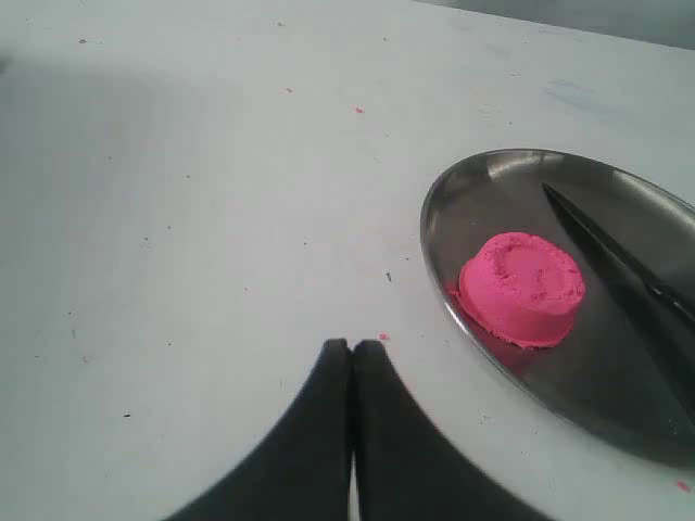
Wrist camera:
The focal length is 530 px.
Camera view: the plate at (456, 202) left or right of the gripper?
=> right
Would moving the gripper 20in in its pointing direction leave it still before the plate at (456, 202)?
=> no
